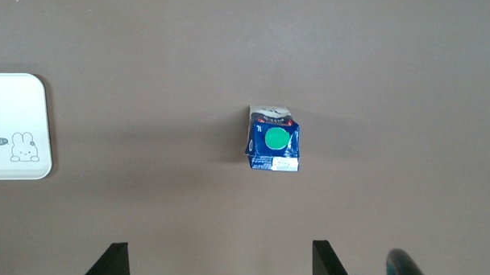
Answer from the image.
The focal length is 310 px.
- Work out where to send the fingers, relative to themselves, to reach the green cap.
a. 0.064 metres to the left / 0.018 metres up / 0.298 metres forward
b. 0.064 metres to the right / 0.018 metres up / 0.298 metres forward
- b
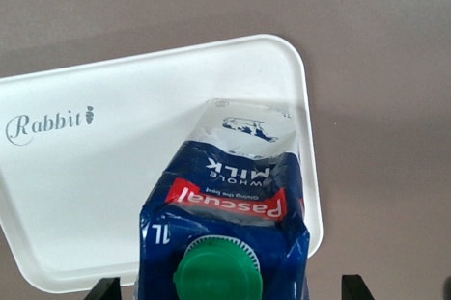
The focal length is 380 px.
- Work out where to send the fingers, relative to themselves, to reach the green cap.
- 0.004 metres to the left / 0.012 metres up / 0.022 metres back
